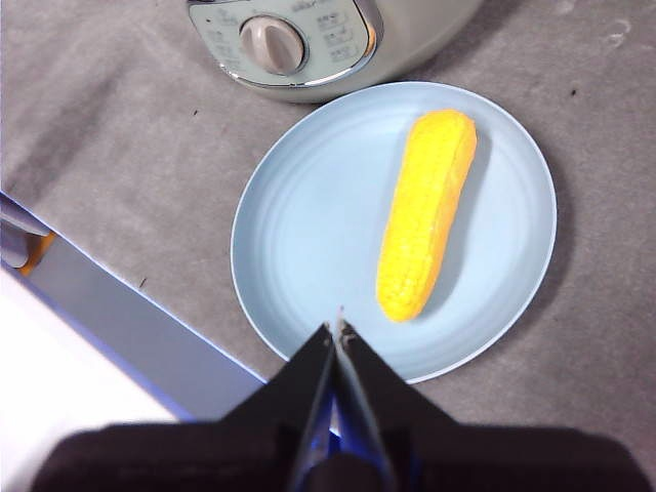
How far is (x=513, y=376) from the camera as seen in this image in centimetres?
24.5

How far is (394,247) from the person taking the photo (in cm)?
25.4

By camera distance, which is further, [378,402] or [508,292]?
[508,292]

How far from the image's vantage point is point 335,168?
0.331 meters

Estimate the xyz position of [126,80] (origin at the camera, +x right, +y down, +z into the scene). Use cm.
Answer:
(-21.0, -16.5, 46.6)

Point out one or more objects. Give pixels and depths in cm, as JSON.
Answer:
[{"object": "light-blue plate", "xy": [296, 227], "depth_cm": 32.3}, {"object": "corn", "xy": [426, 211], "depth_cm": 25.5}, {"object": "sage-green steamer", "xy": [410, 26], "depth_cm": 28.7}]

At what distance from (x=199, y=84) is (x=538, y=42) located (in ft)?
0.936

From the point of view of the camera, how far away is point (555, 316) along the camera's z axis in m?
0.249

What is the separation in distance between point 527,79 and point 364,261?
165 mm

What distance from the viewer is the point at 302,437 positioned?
78mm

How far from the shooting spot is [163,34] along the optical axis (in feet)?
1.559

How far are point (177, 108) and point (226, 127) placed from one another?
0.064 m

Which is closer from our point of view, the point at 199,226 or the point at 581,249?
the point at 581,249

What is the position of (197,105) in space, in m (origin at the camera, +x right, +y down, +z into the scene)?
(-0.125, -0.125, 0.416)

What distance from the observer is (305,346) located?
4.39 inches

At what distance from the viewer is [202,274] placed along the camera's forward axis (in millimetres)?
341

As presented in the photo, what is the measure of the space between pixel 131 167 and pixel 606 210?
1.213 feet

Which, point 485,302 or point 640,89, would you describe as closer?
point 485,302
